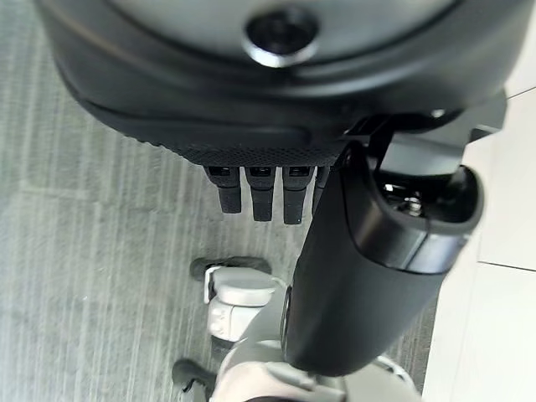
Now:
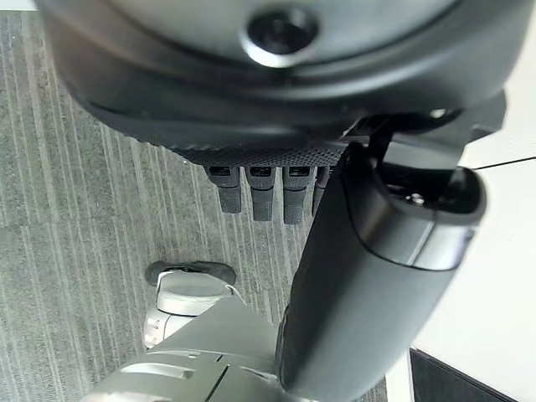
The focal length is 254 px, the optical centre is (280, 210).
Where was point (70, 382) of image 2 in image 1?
[146, 351]
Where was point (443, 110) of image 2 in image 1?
on the gripper
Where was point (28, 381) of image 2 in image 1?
[111, 340]
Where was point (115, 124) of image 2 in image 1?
on the gripper
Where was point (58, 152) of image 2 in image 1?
hidden
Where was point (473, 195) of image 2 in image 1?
on the gripper
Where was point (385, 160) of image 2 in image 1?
on the gripper
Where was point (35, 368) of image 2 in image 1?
[121, 330]
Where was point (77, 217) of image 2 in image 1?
[195, 214]
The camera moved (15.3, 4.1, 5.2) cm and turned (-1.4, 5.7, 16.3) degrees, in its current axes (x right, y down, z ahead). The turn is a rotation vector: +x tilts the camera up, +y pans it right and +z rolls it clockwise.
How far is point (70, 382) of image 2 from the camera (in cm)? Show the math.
In image 1: (146, 351)
Lens distortion: small
Without the rotation = (146, 351) rotated by (1.4, -5.7, -16.3) degrees = (162, 386)
Shift in x = 162 - 70 = 92 px
Pixels from centre = 162 - 280 = -118 px
Depth = (focal length * move right - pixels from centre * move ahead) / shift = (254 * 15.3 - (-118) * 5.2) / 92 = (3886.2 - (-613.6)) / 92 = 4499.8 / 92 = 48.9 cm
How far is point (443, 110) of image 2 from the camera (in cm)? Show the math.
In image 1: it moves with the camera, so can't triangulate
Depth ~ 5.7 cm
